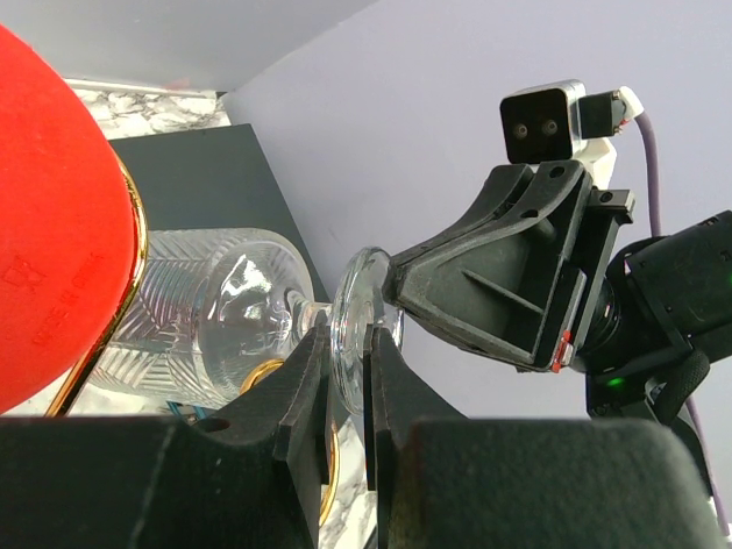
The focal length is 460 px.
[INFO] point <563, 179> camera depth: 216 mm
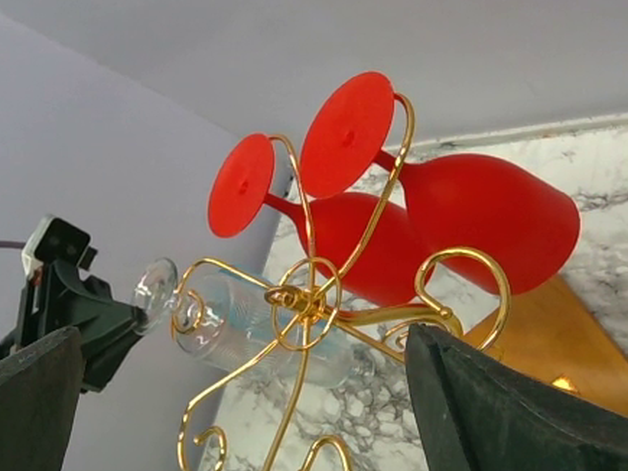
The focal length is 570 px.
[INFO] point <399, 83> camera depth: 675 mm
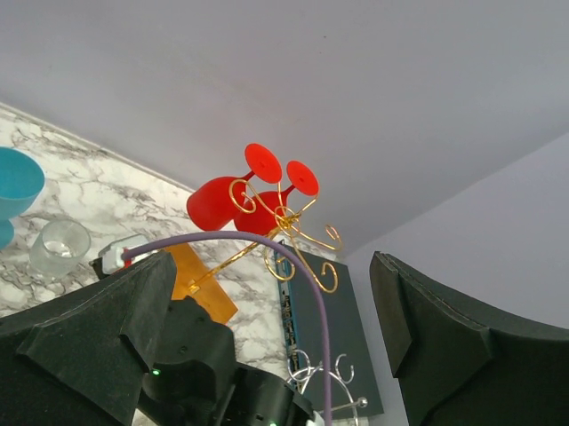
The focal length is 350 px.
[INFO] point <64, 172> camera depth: 689 mm
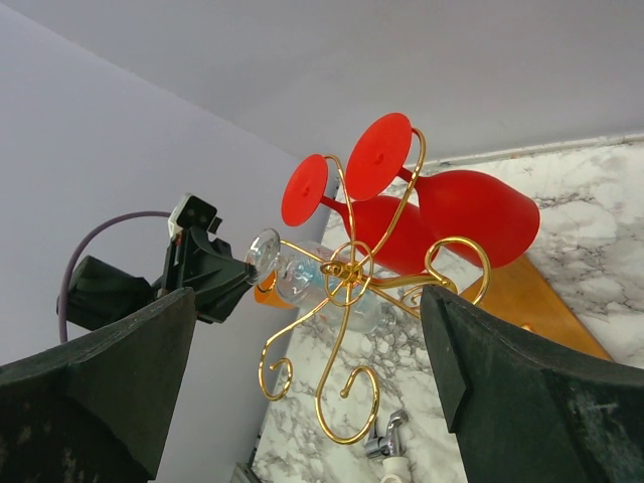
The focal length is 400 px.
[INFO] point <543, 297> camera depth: 493 mm
